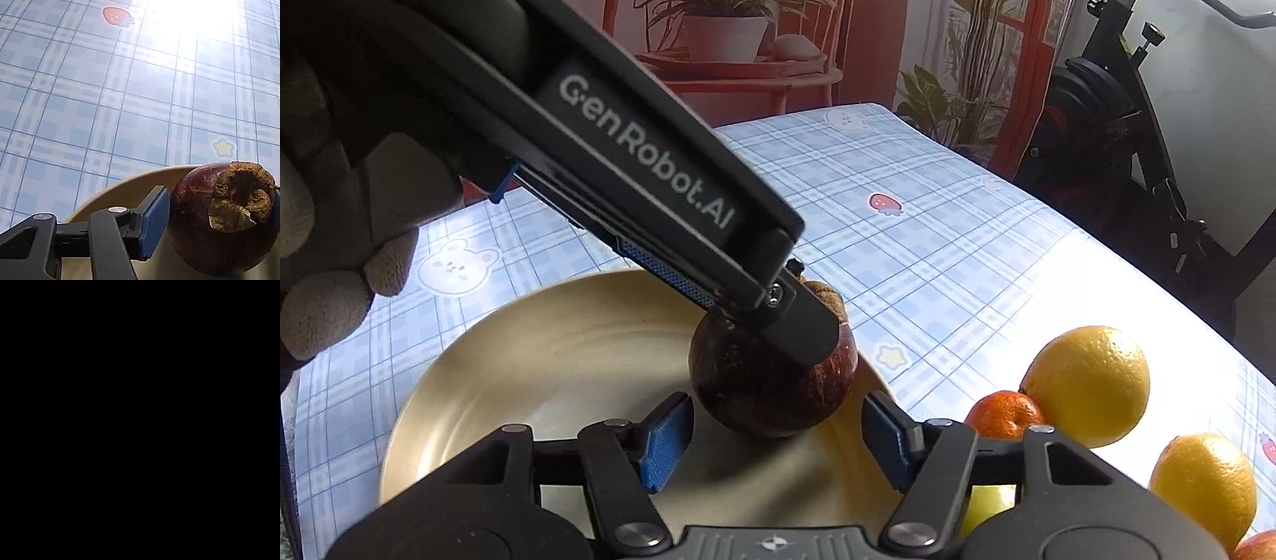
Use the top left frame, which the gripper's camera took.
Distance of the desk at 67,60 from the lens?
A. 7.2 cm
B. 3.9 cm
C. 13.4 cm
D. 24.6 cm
D
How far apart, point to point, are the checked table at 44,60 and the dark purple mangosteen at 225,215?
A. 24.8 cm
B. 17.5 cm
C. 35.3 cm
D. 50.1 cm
B
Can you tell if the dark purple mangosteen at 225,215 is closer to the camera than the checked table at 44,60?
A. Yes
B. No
A
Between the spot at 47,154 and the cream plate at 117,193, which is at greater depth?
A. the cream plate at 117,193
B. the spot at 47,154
B
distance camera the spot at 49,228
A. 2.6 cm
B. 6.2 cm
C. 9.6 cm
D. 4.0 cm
C
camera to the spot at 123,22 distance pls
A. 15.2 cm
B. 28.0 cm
B
